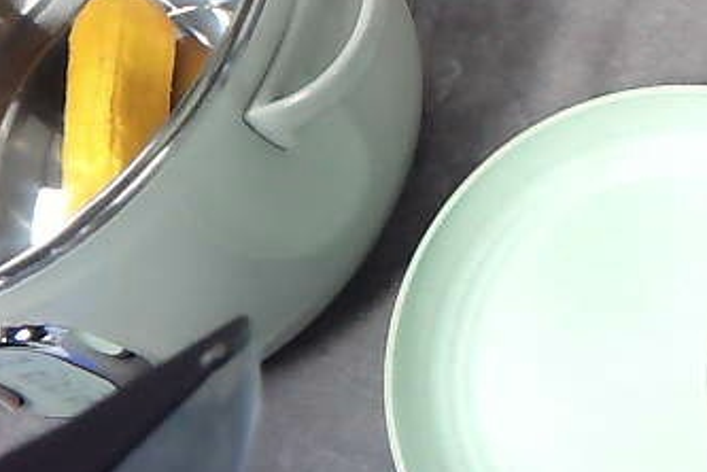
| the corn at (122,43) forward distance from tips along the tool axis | 11 inches |
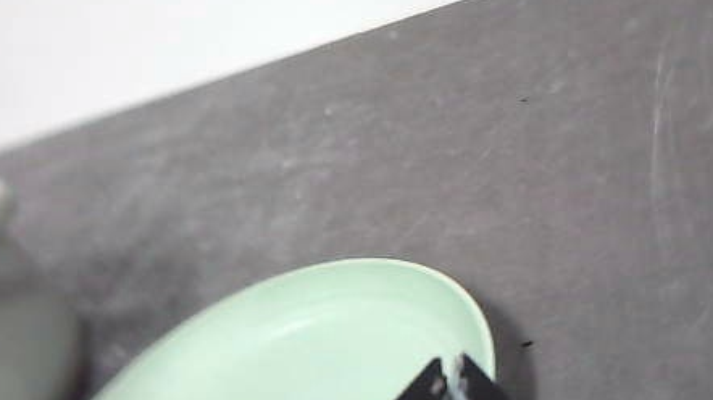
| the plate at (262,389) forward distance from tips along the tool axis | 7 inches |
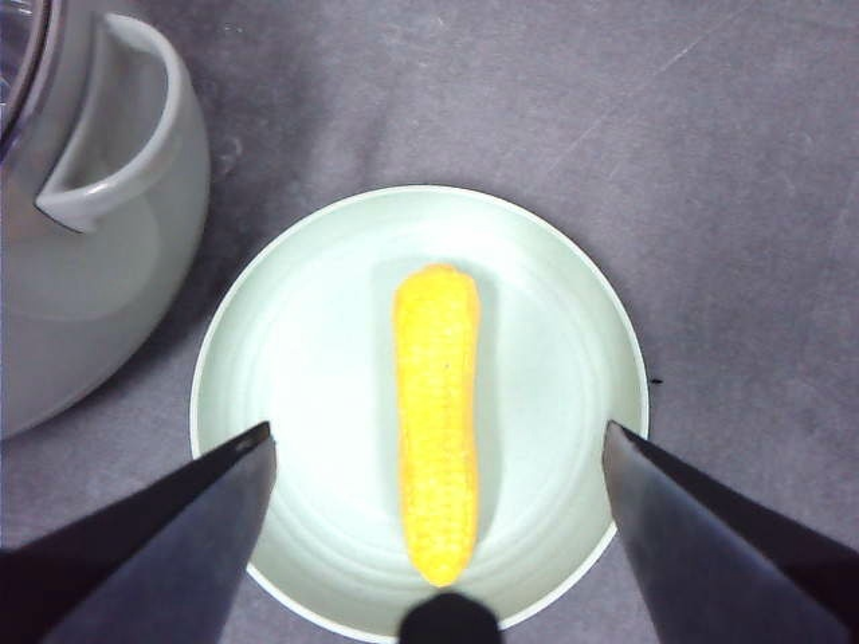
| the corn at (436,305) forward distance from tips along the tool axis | 5 inches |
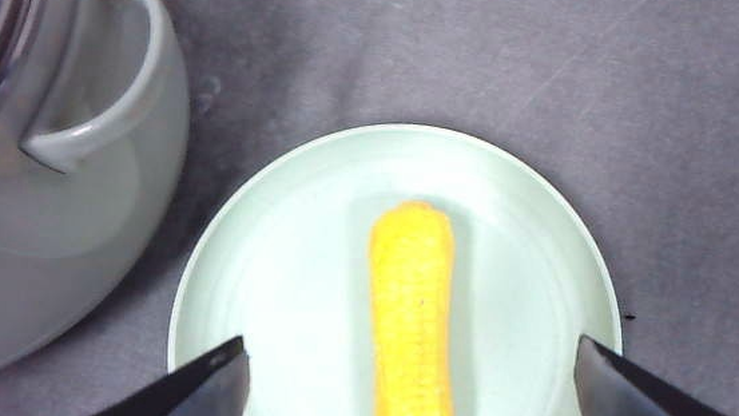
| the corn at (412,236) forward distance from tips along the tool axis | 5 inches |
